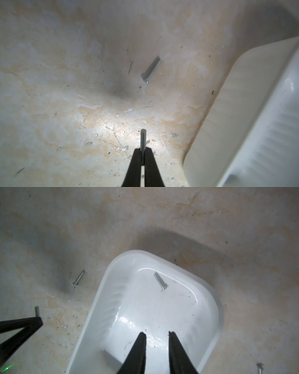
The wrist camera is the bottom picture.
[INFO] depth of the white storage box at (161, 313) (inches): 7.7
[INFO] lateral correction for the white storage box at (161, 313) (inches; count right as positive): 0.7
